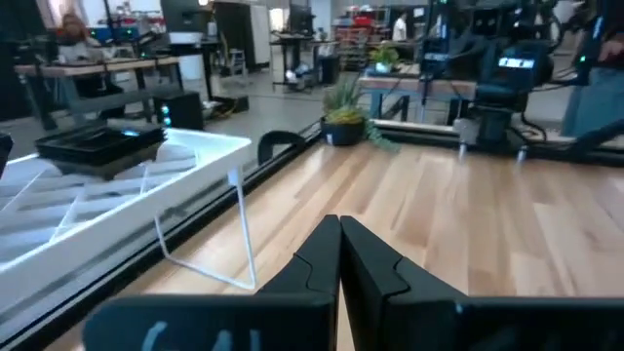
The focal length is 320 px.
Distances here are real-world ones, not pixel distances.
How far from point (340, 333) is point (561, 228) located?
33.5 cm

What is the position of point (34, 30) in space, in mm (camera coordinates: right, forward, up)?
(-2498, 2796, 1323)

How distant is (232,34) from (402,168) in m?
5.26

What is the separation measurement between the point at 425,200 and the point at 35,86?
388.6 cm

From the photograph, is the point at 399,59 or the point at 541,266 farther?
the point at 399,59

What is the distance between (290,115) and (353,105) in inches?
154.46

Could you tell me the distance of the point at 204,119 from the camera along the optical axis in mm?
4237

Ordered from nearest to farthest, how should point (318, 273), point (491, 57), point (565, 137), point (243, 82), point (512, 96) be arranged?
point (318, 273) → point (491, 57) → point (512, 96) → point (565, 137) → point (243, 82)

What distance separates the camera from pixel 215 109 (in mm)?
4705

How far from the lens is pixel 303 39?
5.42 meters

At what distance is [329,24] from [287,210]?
5.36 m

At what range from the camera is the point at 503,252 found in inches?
14.38

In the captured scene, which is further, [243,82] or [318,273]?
[243,82]

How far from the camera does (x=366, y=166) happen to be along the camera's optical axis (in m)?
0.61

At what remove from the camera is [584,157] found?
1.961ft

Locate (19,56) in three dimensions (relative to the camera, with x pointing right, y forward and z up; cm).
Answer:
(-263.2, 280.1, 109.8)

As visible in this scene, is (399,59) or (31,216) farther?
(399,59)

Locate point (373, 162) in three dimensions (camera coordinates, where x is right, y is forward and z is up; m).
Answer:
(0.117, 0.623, 0.032)

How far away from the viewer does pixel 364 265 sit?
7.3cm

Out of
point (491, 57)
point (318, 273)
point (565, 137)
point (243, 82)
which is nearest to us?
point (318, 273)

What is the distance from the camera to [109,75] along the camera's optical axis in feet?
10.82

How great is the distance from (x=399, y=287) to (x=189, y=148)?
0.24 m

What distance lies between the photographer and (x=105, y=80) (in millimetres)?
3272
